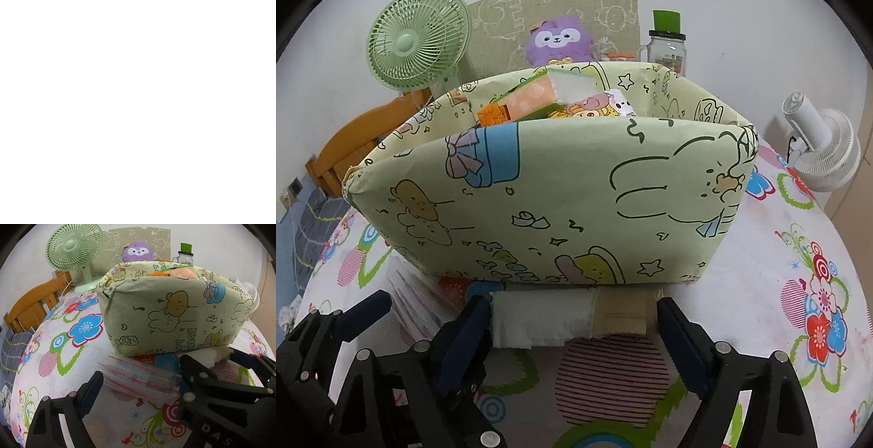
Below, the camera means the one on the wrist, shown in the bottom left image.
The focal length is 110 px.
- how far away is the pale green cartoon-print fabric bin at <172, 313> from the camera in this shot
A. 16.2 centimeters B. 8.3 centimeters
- B.
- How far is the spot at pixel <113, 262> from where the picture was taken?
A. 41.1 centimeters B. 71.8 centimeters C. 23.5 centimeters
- A.
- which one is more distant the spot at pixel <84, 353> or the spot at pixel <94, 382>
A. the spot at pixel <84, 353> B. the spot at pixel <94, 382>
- A.
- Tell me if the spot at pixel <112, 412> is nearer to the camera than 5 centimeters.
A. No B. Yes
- A.
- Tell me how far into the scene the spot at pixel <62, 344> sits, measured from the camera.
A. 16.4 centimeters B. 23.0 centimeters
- A.
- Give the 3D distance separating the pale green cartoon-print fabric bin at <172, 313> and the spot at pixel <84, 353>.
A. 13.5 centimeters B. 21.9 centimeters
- A.
